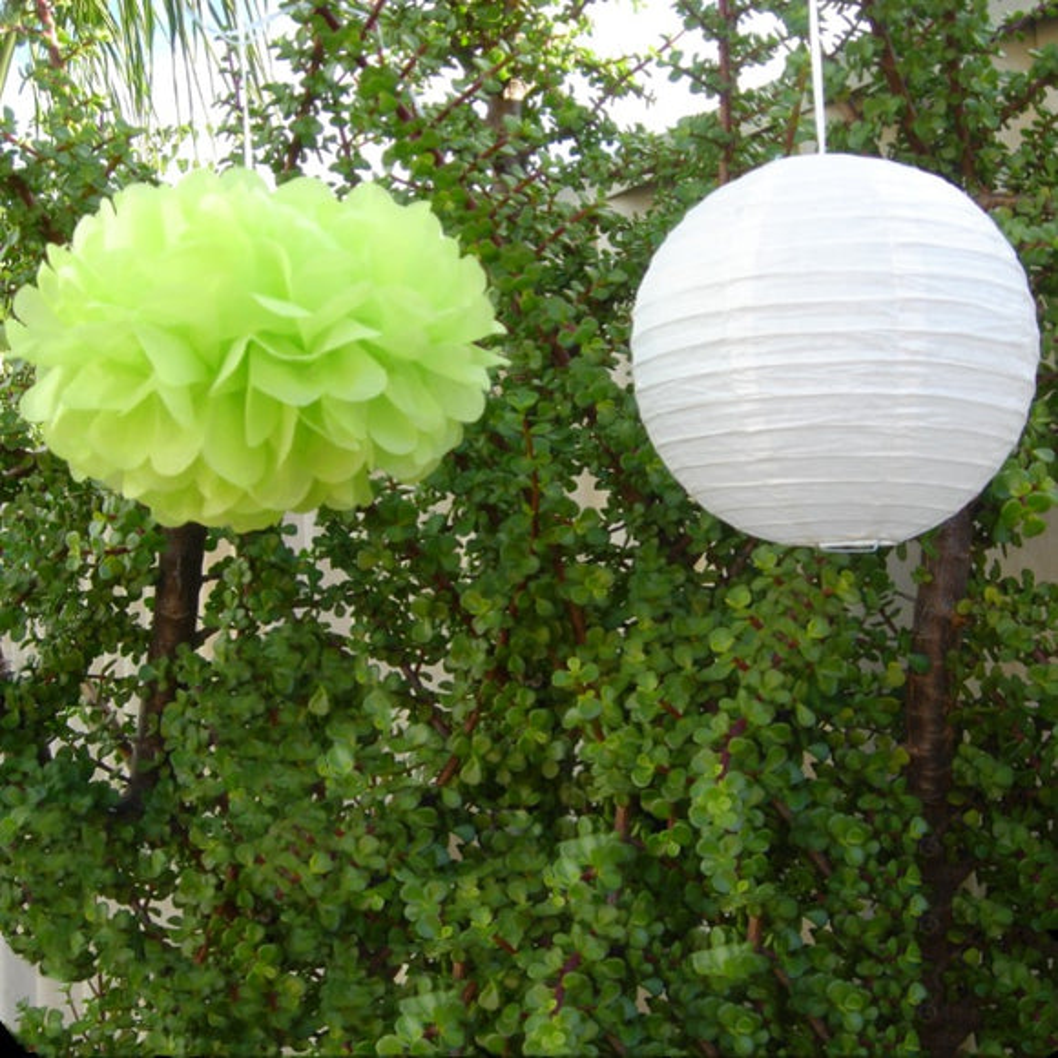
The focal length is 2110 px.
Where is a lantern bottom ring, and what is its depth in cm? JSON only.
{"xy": [852, 546], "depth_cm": 157.6}
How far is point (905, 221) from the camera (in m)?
1.45
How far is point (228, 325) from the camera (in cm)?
144.4
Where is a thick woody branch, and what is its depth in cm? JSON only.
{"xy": [166, 650], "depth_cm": 218.2}
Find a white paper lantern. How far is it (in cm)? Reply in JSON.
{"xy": [836, 352], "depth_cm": 143.0}
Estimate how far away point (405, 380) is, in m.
1.51
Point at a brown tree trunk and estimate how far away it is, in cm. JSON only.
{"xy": [940, 776], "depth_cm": 195.6}
